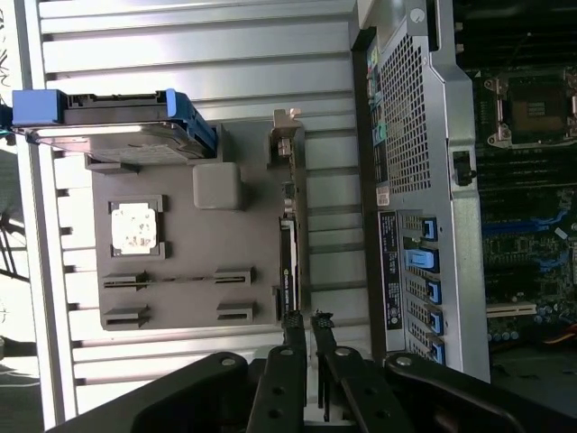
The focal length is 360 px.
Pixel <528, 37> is 2.1 cm above the table.
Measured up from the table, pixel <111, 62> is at 0.0 cm.
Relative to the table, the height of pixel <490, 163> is 2.1 cm.
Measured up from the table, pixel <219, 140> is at 4.4 cm.
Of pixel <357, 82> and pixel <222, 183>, pixel <222, 183> is higher.
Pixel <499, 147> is 2.1 cm above the table.
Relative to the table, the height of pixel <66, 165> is 0.0 cm.
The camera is 37.1 cm above the table.
